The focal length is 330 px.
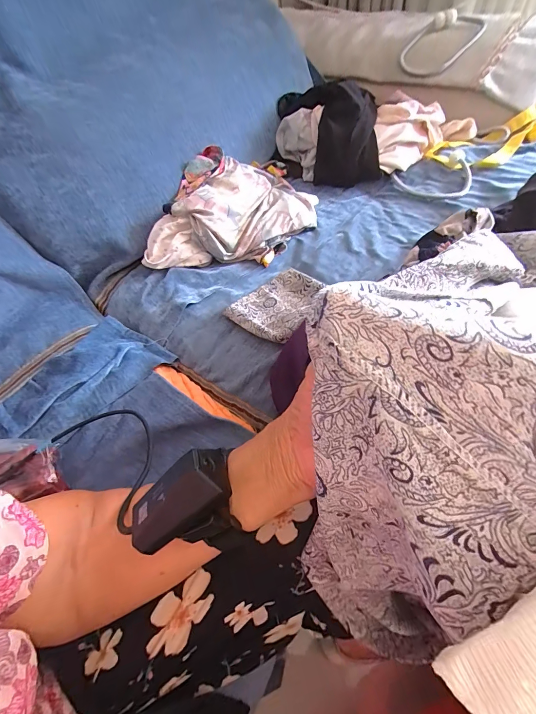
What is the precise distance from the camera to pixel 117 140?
0.545 meters

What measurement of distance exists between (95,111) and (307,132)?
1.290 ft

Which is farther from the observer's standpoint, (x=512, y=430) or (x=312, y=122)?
(x=312, y=122)

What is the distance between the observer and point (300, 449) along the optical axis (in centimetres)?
20.5

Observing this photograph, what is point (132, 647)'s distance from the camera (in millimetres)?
270

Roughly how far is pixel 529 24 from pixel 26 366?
114.4 cm

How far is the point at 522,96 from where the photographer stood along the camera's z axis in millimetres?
655

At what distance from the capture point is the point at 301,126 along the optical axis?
67.9 centimetres

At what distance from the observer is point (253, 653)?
34.3 cm

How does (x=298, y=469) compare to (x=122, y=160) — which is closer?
(x=298, y=469)

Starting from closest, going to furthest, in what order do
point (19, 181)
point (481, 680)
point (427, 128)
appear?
point (481, 680) → point (19, 181) → point (427, 128)

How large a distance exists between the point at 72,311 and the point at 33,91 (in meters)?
0.350

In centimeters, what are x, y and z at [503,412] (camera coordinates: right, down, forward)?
(9.3, 2.2, 12.9)

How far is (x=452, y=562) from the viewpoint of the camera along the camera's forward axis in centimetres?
13.4

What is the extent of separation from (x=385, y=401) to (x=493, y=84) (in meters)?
0.875

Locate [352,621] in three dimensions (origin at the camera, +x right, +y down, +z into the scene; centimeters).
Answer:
(7.9, 24.7, 30.5)

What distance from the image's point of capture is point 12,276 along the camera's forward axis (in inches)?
19.31

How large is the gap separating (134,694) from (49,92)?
0.779 meters

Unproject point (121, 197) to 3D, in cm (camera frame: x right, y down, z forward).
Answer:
(-23.9, -25.9, 53.2)

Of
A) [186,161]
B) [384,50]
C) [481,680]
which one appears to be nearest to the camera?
[481,680]

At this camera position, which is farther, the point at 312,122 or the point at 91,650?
the point at 312,122

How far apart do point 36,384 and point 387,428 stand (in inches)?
19.52

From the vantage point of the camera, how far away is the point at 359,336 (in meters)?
0.144
